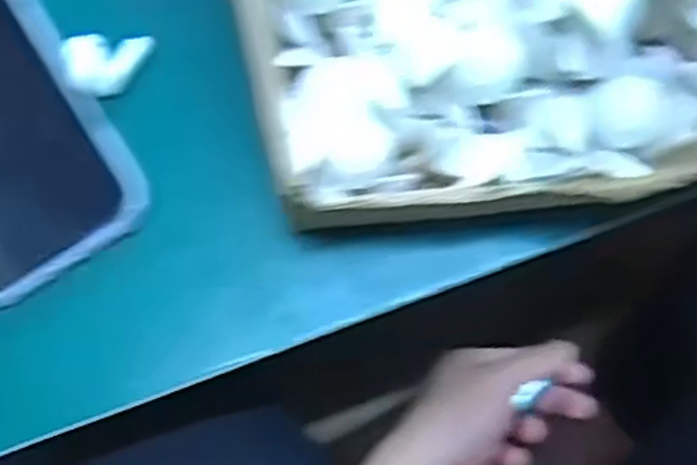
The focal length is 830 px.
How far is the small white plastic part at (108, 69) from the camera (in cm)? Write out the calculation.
Endpoints: (60, 49), (154, 49)
Actual span ≈ 3.8 cm
Span in the image = 154 − 60 = 94 px
Depth = focal length × actual span / span in the image = 830 × 3.8 / 94 = 33.6 cm
